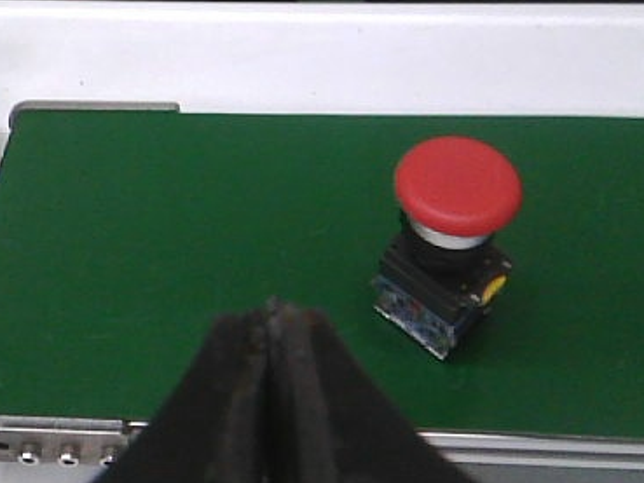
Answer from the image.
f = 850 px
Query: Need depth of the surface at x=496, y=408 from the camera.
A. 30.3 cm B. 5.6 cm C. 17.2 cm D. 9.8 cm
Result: A
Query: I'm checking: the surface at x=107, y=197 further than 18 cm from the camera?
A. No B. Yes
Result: B
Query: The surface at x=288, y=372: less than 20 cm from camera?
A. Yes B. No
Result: A
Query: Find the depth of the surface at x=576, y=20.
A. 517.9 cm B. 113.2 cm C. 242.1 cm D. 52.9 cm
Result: D
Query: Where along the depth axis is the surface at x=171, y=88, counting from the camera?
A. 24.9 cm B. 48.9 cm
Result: B
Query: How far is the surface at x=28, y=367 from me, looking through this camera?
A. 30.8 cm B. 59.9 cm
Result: A
